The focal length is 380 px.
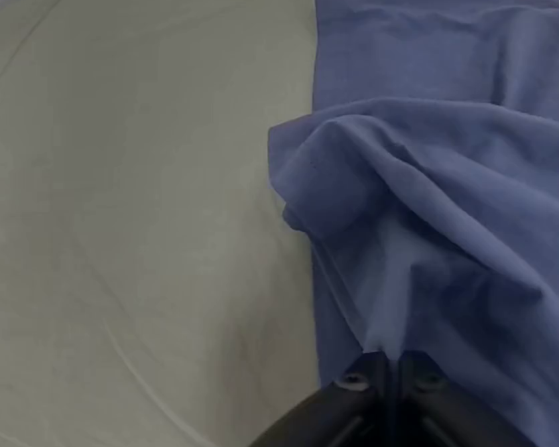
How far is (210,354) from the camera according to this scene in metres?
0.147

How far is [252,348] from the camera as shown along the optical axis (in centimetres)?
14.3

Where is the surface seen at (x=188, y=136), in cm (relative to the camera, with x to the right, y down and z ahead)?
(-5.2, -4.7, 20.9)

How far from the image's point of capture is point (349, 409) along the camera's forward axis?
7.8cm

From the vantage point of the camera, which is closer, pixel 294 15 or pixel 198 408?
pixel 198 408

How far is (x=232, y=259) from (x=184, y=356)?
4.5cm

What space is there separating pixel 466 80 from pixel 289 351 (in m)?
0.156

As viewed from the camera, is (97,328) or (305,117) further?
(305,117)

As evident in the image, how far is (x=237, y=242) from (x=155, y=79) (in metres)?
0.151

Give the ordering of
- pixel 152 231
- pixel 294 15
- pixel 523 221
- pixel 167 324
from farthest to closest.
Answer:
pixel 294 15 → pixel 152 231 → pixel 167 324 → pixel 523 221

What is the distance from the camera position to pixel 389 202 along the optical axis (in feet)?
0.473

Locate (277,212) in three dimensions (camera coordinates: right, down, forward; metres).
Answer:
(-0.001, -0.005, 0.169)

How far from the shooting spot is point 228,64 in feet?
0.774

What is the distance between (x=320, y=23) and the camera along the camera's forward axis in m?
0.232

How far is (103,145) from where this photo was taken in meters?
0.228

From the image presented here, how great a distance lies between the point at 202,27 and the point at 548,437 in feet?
1.062

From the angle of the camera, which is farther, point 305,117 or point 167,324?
point 305,117

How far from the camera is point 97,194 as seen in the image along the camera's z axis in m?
0.208

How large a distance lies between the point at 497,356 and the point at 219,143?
6.43 inches

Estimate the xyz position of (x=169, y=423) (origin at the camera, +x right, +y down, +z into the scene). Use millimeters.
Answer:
(-48, 77, 138)

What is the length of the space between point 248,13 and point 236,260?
0.676ft

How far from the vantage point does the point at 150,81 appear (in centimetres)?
25.0

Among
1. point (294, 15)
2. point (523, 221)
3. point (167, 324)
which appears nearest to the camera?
point (523, 221)
